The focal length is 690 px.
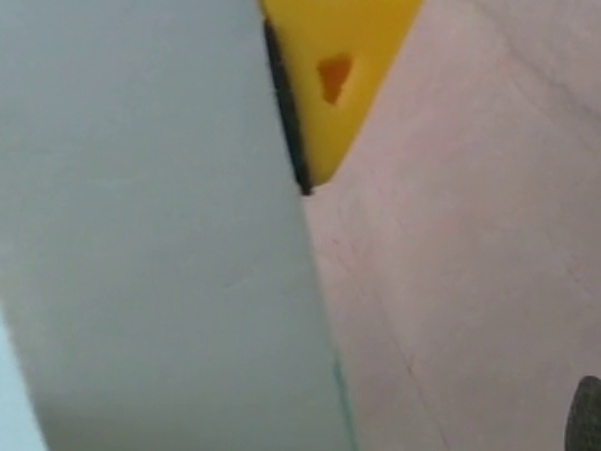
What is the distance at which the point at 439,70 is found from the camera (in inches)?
15.28

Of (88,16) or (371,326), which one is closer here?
(88,16)

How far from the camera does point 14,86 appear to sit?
7.6 centimetres

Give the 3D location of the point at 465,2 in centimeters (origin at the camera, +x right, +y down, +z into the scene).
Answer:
(10.0, -13.5, 41.0)

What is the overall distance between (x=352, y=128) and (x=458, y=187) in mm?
271

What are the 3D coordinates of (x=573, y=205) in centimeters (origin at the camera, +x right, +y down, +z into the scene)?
(12.4, -1.0, 31.8)

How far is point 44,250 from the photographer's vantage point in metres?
0.08

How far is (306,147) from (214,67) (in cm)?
1.5

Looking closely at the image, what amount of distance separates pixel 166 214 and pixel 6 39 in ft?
0.09

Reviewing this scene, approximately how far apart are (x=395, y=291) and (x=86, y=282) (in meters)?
0.25

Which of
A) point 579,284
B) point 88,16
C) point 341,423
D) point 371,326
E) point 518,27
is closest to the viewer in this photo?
point 88,16

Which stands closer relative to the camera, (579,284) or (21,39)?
(21,39)

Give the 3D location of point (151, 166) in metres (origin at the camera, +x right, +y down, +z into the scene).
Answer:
(-0.018, -0.007, 0.081)

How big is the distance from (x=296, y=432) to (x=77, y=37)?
2.32 inches

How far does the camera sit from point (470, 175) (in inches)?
13.59

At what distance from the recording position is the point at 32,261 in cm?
8.4

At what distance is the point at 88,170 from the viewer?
80 mm

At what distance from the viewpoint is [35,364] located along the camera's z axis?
0.290 ft

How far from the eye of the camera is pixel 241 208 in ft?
0.27

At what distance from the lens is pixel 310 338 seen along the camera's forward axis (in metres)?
0.09

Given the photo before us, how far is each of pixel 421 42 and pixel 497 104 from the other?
0.226ft

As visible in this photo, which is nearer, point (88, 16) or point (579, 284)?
point (88, 16)

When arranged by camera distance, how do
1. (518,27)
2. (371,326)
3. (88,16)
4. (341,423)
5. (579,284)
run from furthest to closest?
(518,27) > (371,326) > (579,284) > (341,423) > (88,16)
